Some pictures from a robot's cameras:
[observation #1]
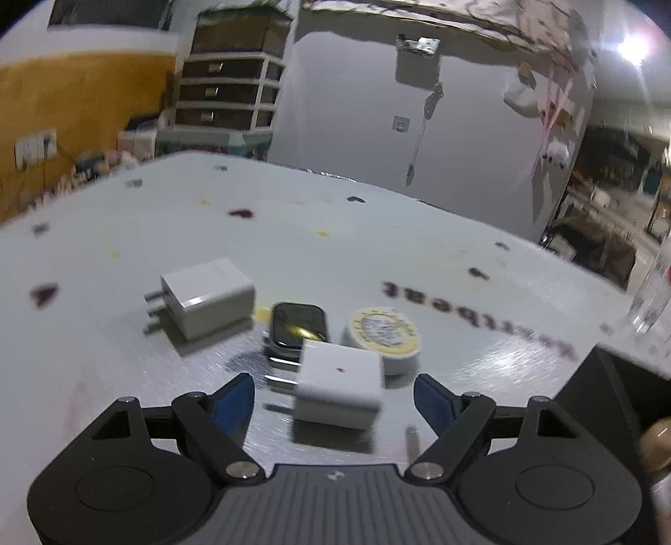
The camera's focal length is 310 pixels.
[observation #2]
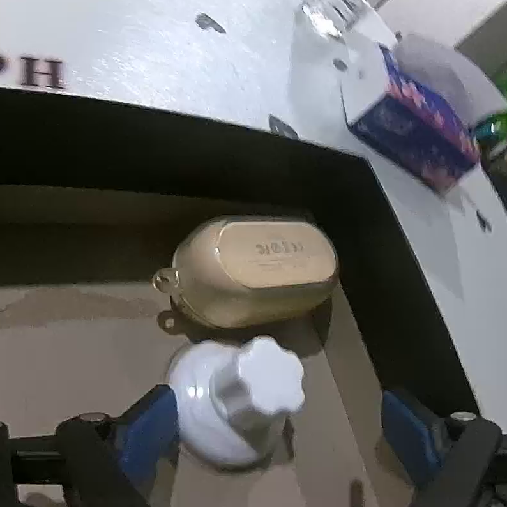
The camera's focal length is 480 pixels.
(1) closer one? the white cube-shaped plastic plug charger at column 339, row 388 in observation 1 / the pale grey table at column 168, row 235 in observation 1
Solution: the white cube-shaped plastic plug charger
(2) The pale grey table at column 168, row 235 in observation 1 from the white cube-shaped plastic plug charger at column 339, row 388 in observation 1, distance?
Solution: about 24.0 centimetres
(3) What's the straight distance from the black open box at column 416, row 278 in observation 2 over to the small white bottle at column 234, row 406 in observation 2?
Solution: about 9.4 centimetres
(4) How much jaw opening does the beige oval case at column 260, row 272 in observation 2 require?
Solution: about 4.3 centimetres
